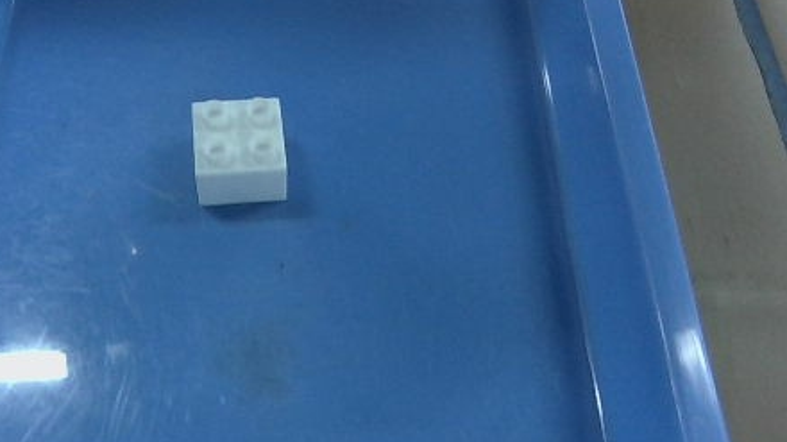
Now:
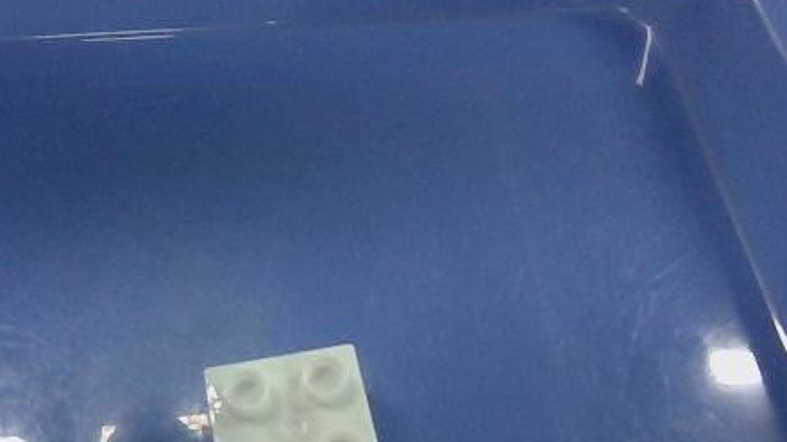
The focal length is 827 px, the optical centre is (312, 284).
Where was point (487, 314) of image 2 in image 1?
[371, 105]
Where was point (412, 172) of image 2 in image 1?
[341, 22]
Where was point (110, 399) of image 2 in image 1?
[138, 129]
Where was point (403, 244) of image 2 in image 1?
[327, 63]
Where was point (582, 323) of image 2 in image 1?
[428, 115]
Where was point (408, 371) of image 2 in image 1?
[317, 131]
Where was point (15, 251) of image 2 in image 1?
[88, 46]
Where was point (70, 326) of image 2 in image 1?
[118, 89]
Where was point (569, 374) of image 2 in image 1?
[413, 141]
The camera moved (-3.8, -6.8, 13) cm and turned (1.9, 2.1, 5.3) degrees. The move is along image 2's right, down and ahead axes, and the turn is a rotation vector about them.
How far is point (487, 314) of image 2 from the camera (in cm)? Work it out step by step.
Match in image 1: (371, 105)
Lens distortion: small
With the camera's turn undone = (371, 105) rotated by (-1.9, -2.1, -5.3) degrees = (325, 130)
Disparity in y = 130 - 314 = -184 px
Pixels from centre = 130 - 284 = -154 px
Depth = (focal length * move down - pixels from centre * move ahead) / disparity = (827 * (-6.8) - (-154) * 13) / (-184) = (-5623.6 - (-2002)) / (-184) = -3621.6 / (-184) = 19.7 cm
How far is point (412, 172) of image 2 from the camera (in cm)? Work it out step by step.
Match in image 1: (341, 22)
Lens distortion: small
With the camera's turn undone = (341, 22) rotated by (-1.9, -2.1, -5.3) degrees = (288, 52)
Disparity in x = 288 - 412 = -124 px
Pixels from centre = 288 - 312 = -24 px
Depth = (focal length * move right - pixels from centre * move ahead) / disparity = (827 * (-3.8) - (-24) * 13) / (-124) = (-3142.6 - (-312)) / (-124) = -2830.6 / (-124) = 22.8 cm
